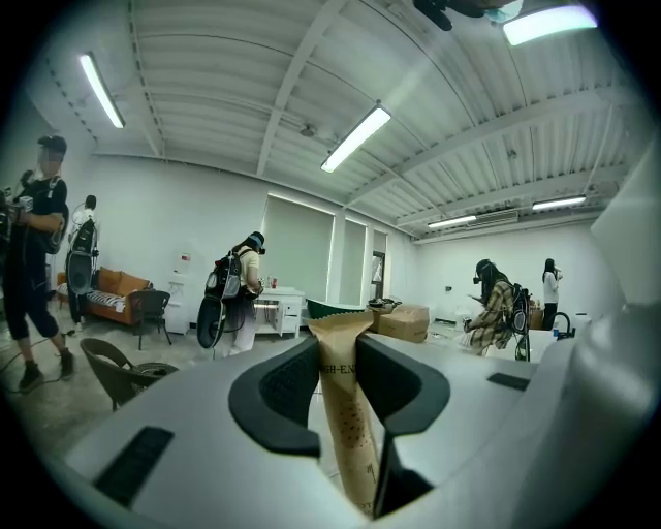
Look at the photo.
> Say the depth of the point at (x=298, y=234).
314 cm.
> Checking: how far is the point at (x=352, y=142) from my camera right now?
151 cm.
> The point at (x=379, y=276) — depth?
444 cm.
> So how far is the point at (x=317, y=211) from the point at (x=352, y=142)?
199 cm.
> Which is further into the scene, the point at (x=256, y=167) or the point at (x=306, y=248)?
The point at (x=306, y=248).
